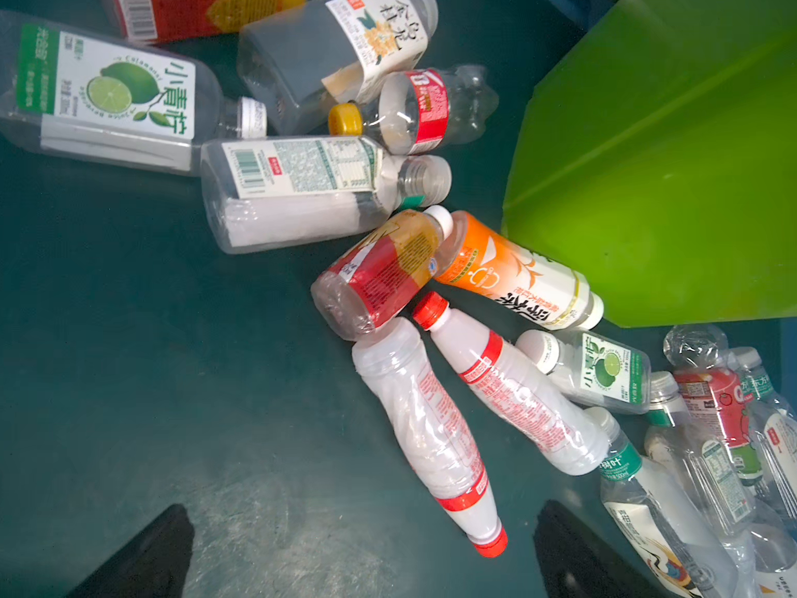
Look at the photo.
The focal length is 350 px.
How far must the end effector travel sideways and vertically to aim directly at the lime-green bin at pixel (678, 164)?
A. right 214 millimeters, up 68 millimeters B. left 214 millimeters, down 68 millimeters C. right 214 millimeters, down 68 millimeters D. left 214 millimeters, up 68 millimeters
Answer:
A.
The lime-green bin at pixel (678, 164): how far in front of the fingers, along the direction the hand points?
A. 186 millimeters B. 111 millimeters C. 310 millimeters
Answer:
A.
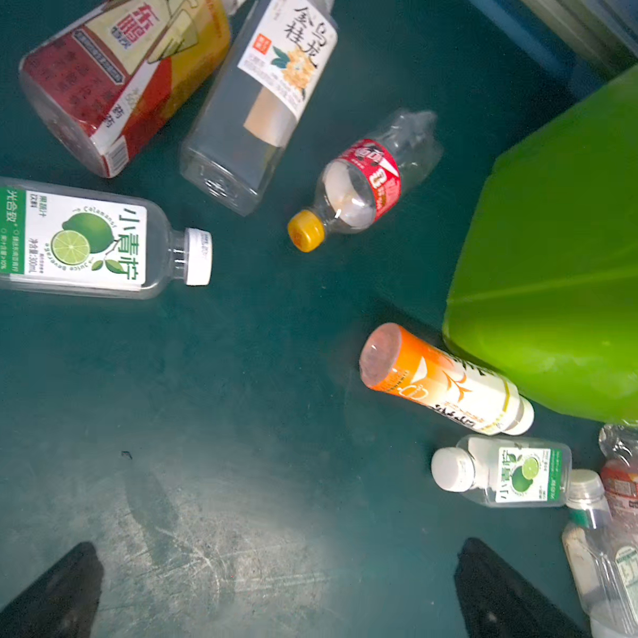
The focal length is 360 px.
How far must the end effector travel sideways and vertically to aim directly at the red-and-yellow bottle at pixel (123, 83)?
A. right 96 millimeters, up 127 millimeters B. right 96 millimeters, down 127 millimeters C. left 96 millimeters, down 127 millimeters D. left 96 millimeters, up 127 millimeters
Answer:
D.
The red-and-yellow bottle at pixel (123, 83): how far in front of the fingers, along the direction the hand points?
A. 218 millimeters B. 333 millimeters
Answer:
A.
